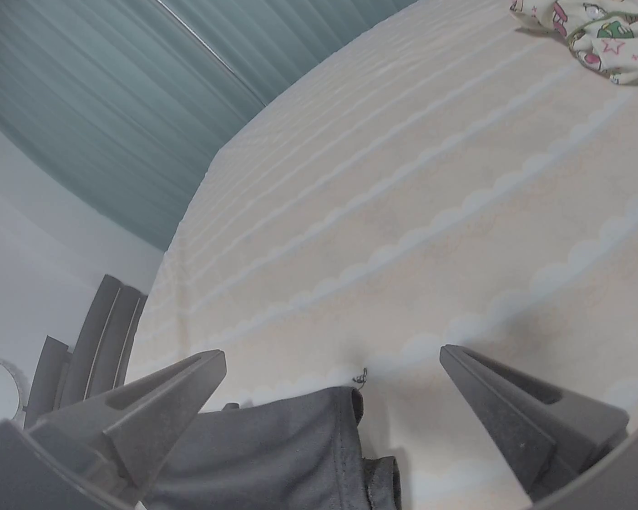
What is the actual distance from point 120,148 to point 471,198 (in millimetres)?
2026

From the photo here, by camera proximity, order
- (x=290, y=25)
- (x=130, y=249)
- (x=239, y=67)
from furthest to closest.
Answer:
(x=130, y=249) > (x=239, y=67) > (x=290, y=25)

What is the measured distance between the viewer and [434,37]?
13.12 inches

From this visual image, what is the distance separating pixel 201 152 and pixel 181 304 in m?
1.432

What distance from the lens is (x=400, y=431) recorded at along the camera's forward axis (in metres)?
0.115

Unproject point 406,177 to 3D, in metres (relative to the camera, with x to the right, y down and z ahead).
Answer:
(0.083, -0.073, 0.208)

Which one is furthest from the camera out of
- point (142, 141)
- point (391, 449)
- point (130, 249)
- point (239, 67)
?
point (130, 249)

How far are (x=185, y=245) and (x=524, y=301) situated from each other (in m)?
0.657

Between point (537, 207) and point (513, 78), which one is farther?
point (513, 78)

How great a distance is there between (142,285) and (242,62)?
6.152 feet

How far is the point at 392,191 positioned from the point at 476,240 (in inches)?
3.75

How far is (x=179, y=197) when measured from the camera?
168.1 centimetres

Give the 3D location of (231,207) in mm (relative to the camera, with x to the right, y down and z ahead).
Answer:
(-183, -96, 470)

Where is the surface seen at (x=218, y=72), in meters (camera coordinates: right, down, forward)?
(-0.596, -1.046, 1.076)

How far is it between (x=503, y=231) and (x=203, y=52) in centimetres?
160.6

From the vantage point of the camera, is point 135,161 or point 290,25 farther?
point 135,161

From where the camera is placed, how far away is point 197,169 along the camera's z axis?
153.8 centimetres

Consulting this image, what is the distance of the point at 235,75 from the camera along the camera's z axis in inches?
43.28

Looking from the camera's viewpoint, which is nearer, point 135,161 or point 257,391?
point 257,391

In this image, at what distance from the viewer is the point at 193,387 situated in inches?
2.76

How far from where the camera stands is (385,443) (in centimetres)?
11.5

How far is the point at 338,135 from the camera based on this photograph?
337 mm

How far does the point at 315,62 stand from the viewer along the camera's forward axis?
1.100 metres
